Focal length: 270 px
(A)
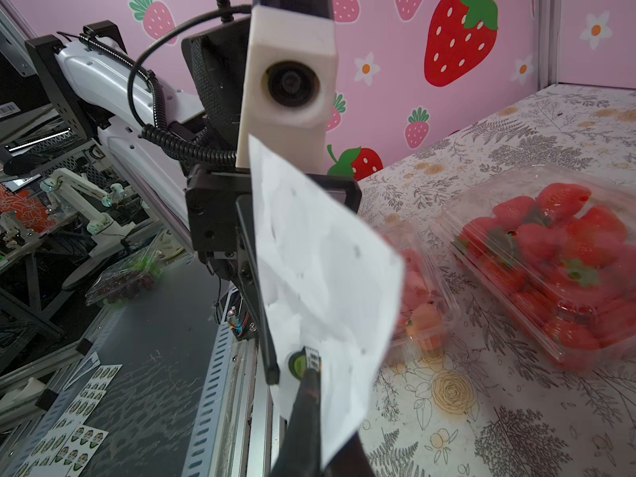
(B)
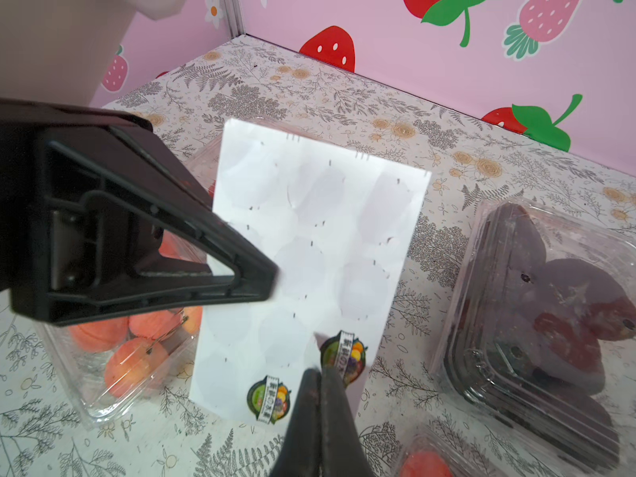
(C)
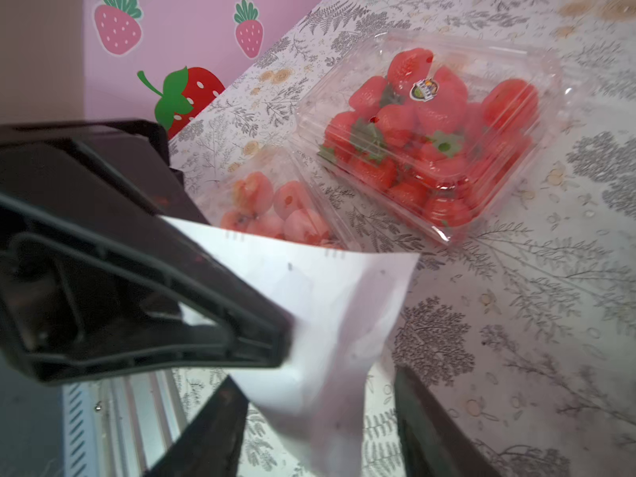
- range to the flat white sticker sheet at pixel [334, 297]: 6.4cm
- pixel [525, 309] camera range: 19.7cm
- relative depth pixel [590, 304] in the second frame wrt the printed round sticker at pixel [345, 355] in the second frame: 10.6cm
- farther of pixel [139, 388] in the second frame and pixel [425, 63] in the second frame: pixel [425, 63] in the second frame
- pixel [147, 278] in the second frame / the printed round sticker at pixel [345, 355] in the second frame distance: 8.5cm
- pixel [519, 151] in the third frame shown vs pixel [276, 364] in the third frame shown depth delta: 14.0cm
